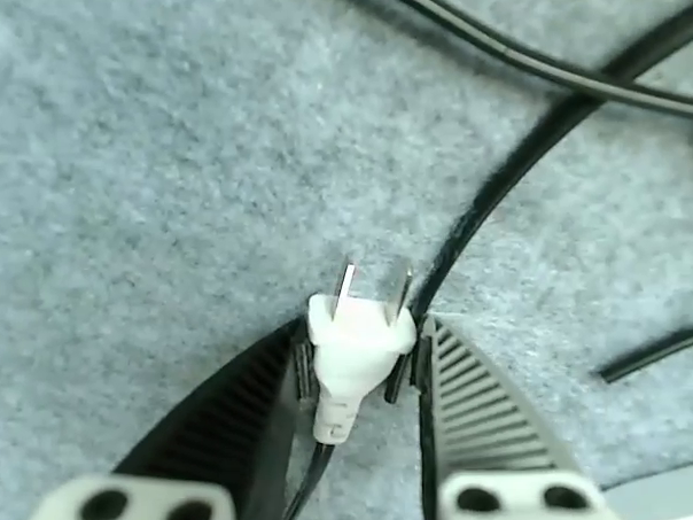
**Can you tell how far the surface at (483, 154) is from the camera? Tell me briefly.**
100 millimeters.

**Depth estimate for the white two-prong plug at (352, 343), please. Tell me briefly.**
Maybe 115 millimeters.

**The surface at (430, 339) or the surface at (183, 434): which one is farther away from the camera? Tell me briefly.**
The surface at (430, 339) is farther.

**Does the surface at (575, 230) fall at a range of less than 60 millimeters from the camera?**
no

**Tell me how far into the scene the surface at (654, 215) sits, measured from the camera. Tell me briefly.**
Its depth is about 103 millimeters.

